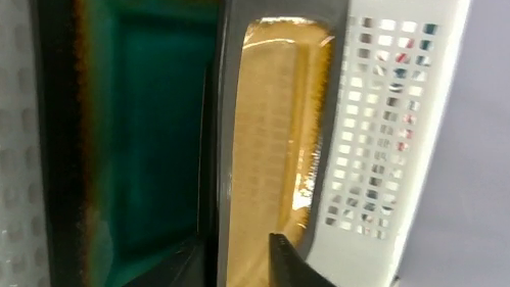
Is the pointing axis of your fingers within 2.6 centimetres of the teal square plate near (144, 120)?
No.
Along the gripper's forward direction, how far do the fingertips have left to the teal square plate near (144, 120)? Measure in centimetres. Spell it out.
Seven centimetres.
